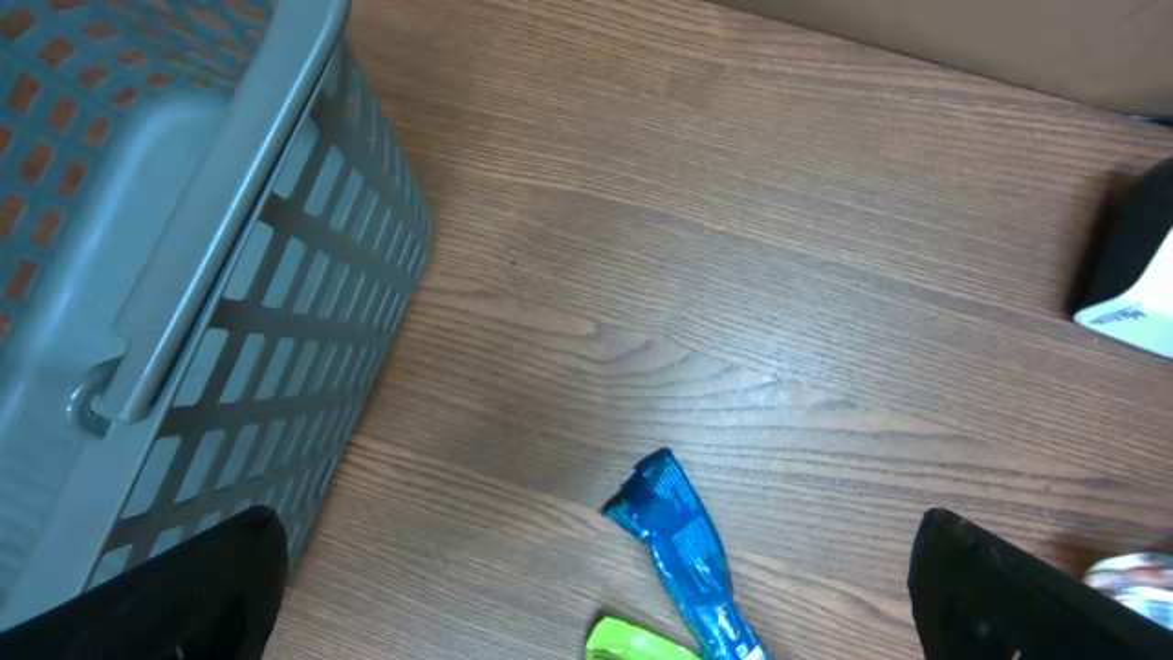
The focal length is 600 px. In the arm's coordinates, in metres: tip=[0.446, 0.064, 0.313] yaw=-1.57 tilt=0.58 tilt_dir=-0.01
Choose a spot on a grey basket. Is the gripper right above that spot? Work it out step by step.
Grey basket: pixel (217, 222)
Going straight down, the gripper lands at: (585, 435)
Gap right in the picture ~ -0.094 m
Gap up in the picture ~ 0.067 m
Picture right, in the arm's axes = (cos(yaw), sin(yaw)) = (cos(-1.57), sin(-1.57)) = (0.001, -1.000)
Picture up, in the arm's axes = (-sin(yaw), cos(yaw)) = (1.000, 0.001)
Move = gap right * picture right + gap up * picture up = -0.094 * (0.001, -1.000) + 0.067 * (1.000, 0.001) = (0.067, 0.094) m
Target = tip + move = (0.446, 0.064) + (0.067, 0.094) = (0.513, 0.158) m
Length of the move = sqrt(0.067**2 + 0.094**2) = 0.115 m
Lined up (within 0.02 m)? 0.115 >= 0.02, so no
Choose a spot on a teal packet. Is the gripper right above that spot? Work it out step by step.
Teal packet: pixel (657, 510)
Going straight down, the gripper lands at: (585, 435)
Gap right in the picture ~ 0.045 m
Gap up in the picture ~ -0.046 m
Picture right, in the arm's axes = (cos(yaw), sin(yaw)) = (cos(-1.57), sin(-1.57)) = (0.001, -1.000)
Picture up, in the arm's axes = (-sin(yaw), cos(yaw)) = (1.000, 0.001)
Move = gap right * picture right + gap up * picture up = 0.045 * (0.001, -1.000) + (-0.046) * (1.000, 0.001) = (-0.046, -0.045) m
Target = tip + move = (0.446, 0.064) + (-0.046, -0.045) = (0.400, 0.019) m
Length of the move = sqrt((-0.046)**2 + (-0.045)**2) = 0.064 m
Lined up (within 0.02 m)? 0.064 >= 0.02, so no
